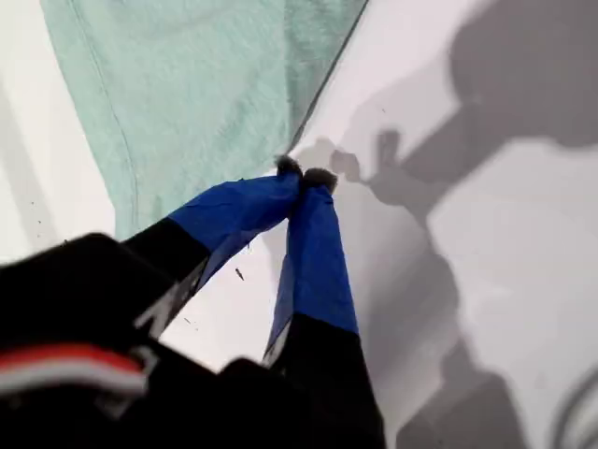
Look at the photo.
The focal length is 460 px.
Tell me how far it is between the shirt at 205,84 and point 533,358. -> 18.1 cm
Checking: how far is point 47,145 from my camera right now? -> 30.0 cm
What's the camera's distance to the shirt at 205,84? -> 22.1 cm
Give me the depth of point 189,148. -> 23.4 cm
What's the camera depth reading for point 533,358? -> 16.5 cm
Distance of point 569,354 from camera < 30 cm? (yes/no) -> Yes
